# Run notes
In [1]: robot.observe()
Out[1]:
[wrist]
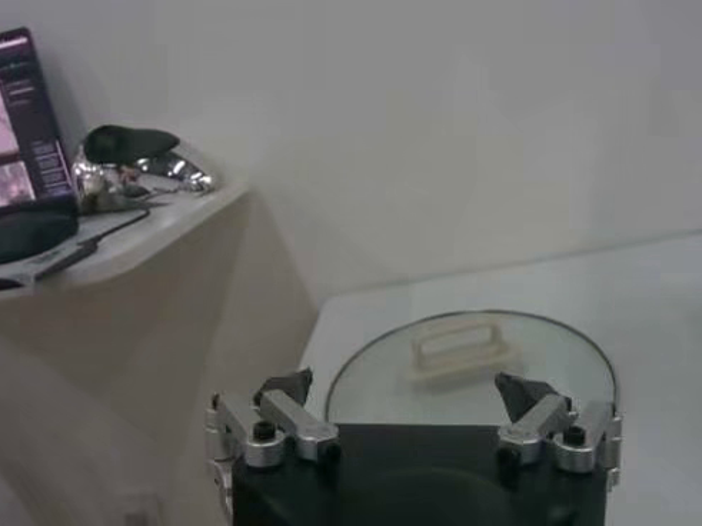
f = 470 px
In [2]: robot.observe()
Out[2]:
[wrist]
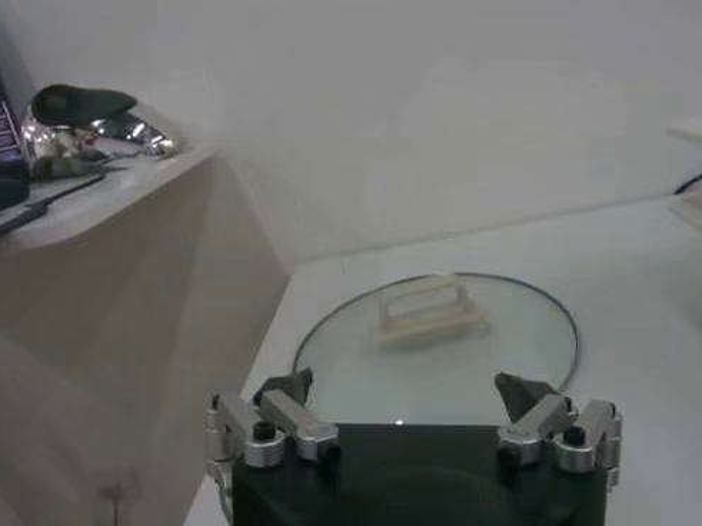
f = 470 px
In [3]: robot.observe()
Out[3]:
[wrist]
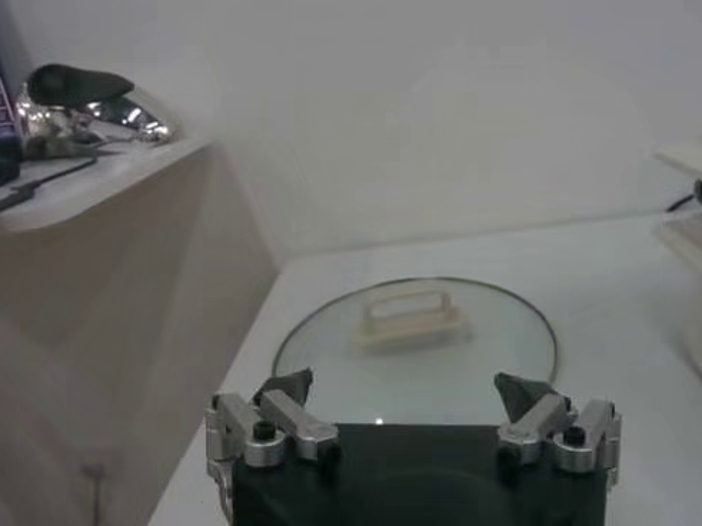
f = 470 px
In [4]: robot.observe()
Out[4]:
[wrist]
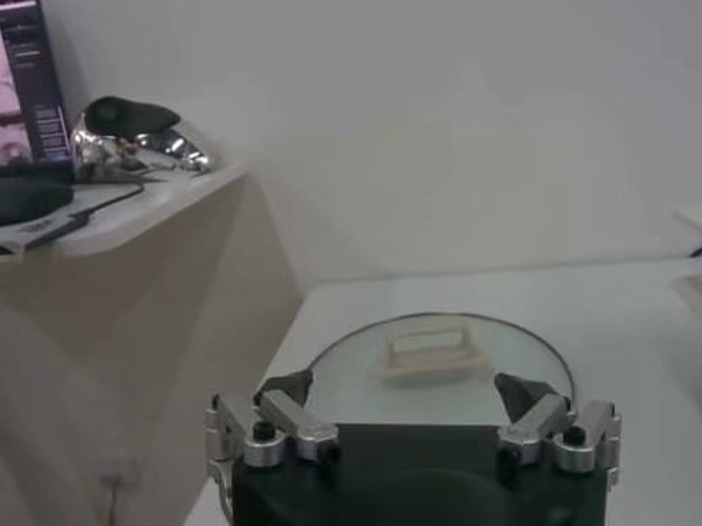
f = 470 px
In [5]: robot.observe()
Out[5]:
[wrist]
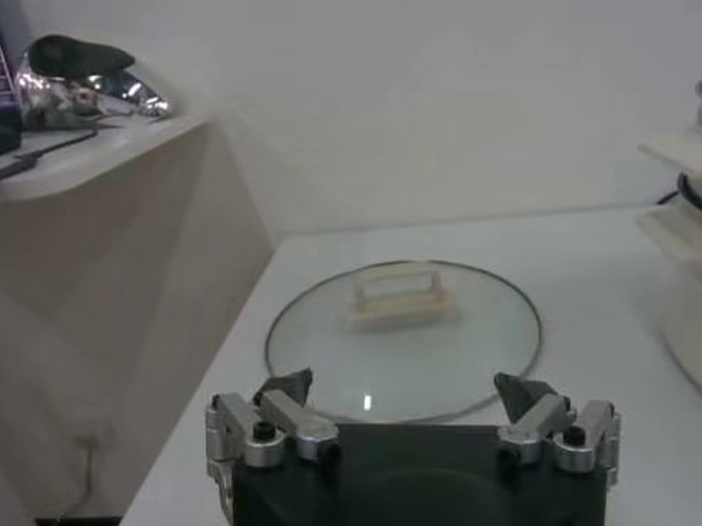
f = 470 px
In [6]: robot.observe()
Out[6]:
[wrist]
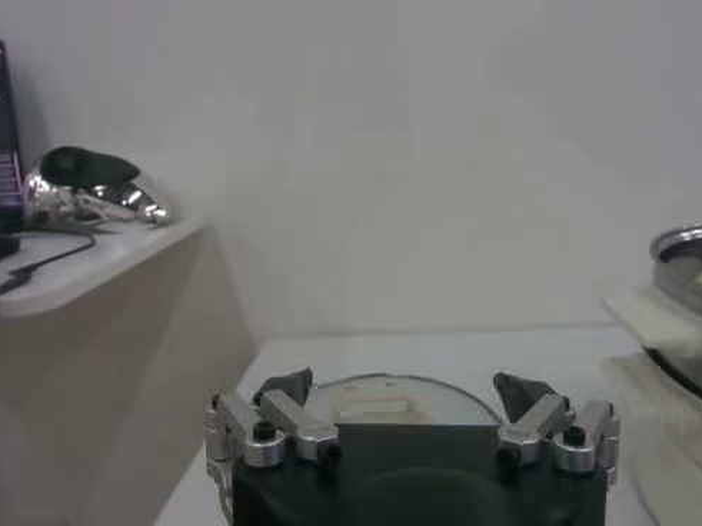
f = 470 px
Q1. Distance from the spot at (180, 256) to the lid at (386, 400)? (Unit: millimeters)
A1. 429 mm.

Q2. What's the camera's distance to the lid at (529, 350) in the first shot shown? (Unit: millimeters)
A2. 484 mm.

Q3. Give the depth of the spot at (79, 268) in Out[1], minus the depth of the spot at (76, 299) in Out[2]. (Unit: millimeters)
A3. -410 mm.

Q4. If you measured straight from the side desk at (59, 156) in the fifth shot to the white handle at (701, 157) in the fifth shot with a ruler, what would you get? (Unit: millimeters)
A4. 523 mm.

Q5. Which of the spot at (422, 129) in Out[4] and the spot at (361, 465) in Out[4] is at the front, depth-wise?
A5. The spot at (361, 465) in Out[4].

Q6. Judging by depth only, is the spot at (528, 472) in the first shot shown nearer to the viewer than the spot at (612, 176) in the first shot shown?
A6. Yep.

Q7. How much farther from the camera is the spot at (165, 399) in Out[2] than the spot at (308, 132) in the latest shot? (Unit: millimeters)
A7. 214 mm.

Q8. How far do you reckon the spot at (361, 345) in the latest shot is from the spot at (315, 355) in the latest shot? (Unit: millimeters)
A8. 70 mm.

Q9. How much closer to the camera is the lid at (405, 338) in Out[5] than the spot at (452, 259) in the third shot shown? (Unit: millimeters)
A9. 163 mm.

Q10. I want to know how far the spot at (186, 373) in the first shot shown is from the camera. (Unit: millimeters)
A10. 847 mm.

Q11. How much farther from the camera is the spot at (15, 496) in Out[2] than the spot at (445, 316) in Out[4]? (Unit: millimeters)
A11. 421 mm.

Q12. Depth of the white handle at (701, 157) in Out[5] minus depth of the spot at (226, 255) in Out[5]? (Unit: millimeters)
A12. -527 mm.

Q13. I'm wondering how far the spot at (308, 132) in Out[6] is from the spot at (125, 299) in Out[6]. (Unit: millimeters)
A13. 403 mm.

